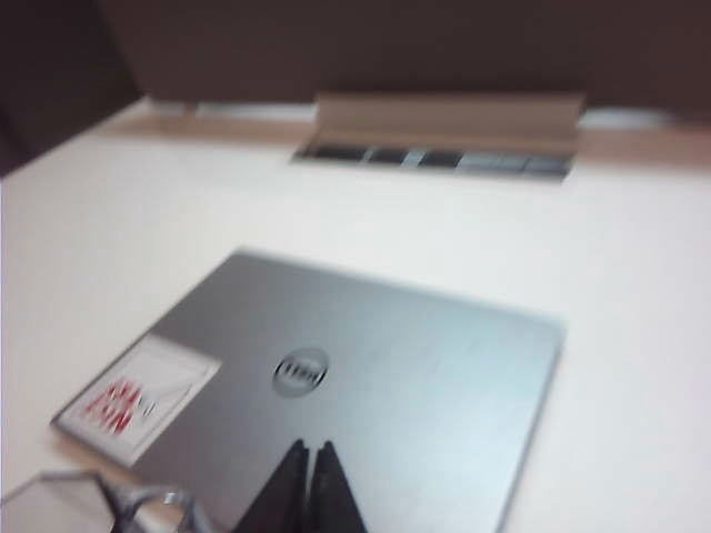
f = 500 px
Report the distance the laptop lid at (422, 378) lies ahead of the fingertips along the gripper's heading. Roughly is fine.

~8 in

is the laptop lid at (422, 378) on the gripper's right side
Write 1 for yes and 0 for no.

1

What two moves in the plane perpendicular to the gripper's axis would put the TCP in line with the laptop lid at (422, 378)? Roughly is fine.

right by 2 in / down by 7 in

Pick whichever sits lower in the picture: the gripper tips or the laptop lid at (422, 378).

the gripper tips

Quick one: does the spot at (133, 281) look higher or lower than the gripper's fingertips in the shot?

higher

